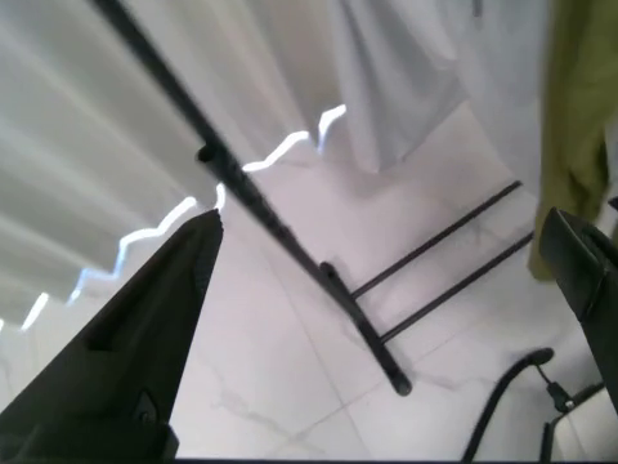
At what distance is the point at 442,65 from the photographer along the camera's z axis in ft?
1.891

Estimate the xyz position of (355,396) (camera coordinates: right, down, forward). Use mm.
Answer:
(119, 406, 1025)

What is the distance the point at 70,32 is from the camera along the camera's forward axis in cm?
94.6

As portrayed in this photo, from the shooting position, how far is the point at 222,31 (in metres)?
1.089

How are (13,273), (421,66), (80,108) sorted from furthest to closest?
(13,273), (80,108), (421,66)

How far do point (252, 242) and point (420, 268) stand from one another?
53.0 cm

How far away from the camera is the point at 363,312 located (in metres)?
1.106

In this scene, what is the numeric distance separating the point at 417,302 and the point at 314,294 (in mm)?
288

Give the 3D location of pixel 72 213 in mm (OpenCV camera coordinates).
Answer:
(-695, -55, 1309)

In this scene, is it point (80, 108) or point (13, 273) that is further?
point (13, 273)

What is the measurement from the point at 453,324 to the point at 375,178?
0.508 m

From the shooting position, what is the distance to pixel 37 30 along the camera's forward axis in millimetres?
914

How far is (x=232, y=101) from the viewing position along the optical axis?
125.2 cm

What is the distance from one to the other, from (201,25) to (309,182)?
546 millimetres

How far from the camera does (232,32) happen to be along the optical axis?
43.39 inches

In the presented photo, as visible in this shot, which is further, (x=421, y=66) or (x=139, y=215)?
(x=139, y=215)

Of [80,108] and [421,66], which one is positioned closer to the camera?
[421,66]

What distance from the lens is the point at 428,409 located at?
3.128ft

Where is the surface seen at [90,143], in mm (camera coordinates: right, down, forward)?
(-571, -233, 1162)

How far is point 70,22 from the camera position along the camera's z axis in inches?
36.74

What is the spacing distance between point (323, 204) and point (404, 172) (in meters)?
0.270

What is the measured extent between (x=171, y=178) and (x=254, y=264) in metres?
0.363

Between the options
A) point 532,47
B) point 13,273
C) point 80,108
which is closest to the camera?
point 532,47
